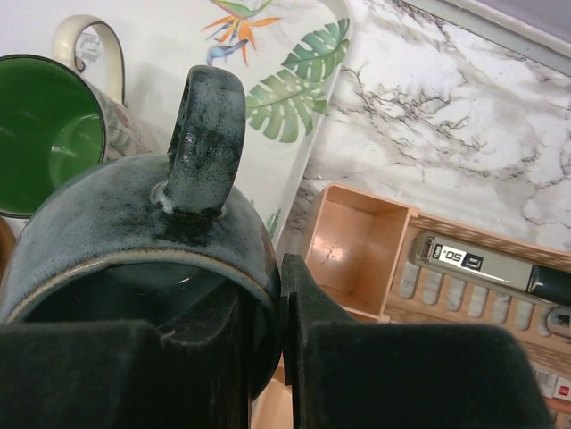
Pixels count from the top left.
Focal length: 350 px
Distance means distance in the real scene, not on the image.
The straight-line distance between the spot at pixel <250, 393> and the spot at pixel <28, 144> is 27.7 centimeters.
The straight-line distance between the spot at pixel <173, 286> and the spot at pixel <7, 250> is 28.2 centimeters.
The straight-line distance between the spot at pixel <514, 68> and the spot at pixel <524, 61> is 1.3 centimeters.
